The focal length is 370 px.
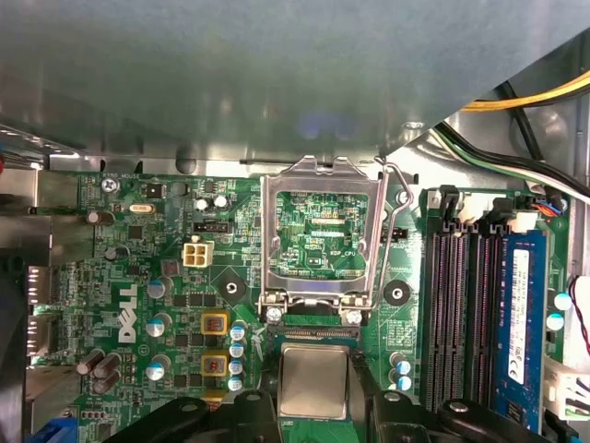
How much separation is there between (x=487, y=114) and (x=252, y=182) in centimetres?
12.1

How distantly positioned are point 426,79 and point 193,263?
121mm

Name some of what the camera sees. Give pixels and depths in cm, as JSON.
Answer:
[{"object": "green motherboard", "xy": [175, 304], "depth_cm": 16.5}, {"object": "blue memory stick", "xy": [520, 313], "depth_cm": 14.8}, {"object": "cpu", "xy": [313, 369], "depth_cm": 15.9}]

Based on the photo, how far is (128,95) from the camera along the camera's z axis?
0.084m

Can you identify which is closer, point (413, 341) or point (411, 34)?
point (411, 34)

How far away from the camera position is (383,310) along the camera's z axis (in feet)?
0.556

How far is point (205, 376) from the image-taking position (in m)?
0.165

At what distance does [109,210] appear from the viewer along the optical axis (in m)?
0.164

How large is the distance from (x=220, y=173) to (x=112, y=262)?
64mm

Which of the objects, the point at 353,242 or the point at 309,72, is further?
the point at 353,242

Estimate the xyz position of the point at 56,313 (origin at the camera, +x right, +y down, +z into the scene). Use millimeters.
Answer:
(-108, 39, 164)

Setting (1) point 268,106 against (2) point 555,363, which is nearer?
(1) point 268,106

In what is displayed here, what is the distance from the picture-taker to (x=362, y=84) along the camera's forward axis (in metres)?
0.072

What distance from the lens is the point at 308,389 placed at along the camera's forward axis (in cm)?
15.9

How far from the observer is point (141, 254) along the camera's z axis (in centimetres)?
16.5

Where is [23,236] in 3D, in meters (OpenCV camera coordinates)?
(-0.099, 0.004, 0.131)

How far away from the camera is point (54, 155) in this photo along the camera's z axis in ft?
0.557

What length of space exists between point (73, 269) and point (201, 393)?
0.266 feet
